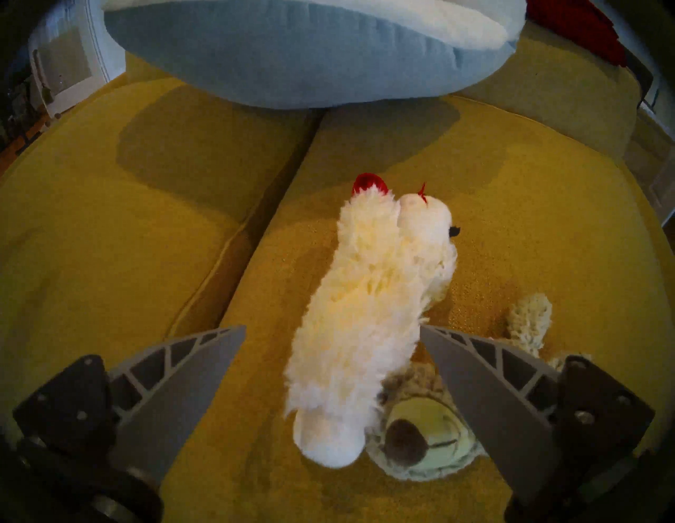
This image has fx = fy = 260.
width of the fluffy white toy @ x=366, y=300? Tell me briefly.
About 0.057 metres across.
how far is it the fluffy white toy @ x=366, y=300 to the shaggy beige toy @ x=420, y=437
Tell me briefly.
roughly 0.060 metres
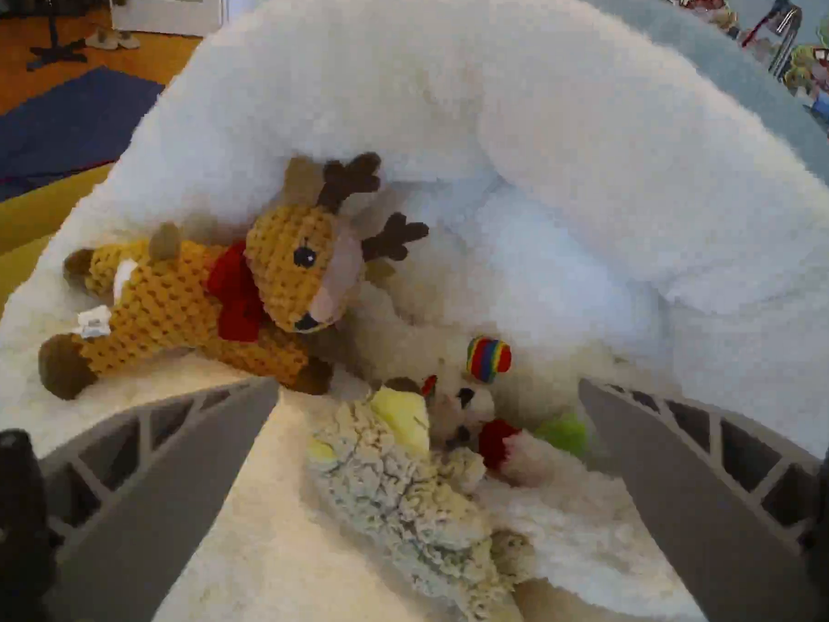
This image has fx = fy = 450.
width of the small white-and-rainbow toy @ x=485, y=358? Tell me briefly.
About 0.032 metres across.
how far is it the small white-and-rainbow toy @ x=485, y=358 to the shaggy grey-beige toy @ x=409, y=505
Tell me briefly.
roughly 0.141 metres
